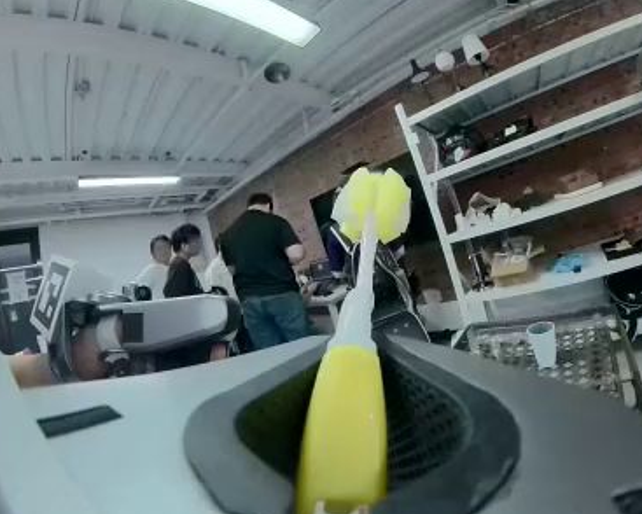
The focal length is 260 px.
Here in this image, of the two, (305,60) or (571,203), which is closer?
(571,203)

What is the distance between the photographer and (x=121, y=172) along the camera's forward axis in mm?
2621

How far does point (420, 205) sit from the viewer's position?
1734 millimetres

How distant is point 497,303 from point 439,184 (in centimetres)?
110.8

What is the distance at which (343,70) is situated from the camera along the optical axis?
7.150 ft

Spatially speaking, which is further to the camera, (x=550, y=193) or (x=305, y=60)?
(x=305, y=60)

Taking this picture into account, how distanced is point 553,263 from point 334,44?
92.39 inches

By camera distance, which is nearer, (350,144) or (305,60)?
(305,60)

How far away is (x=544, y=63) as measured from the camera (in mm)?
891

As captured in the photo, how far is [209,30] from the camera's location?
4.414 ft

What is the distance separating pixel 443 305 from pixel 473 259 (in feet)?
2.899

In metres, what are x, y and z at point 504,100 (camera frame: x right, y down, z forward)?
(1.321, -1.094, 1.402)

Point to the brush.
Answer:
[345, 429]

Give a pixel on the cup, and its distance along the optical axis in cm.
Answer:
(546,341), 58.3 cm

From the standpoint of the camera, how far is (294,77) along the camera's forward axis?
2.146m

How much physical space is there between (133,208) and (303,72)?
3367 mm

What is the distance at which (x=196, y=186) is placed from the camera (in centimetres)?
401.8

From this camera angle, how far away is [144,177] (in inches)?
106.59

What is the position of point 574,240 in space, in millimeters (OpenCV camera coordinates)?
(1833, -30, 1427)
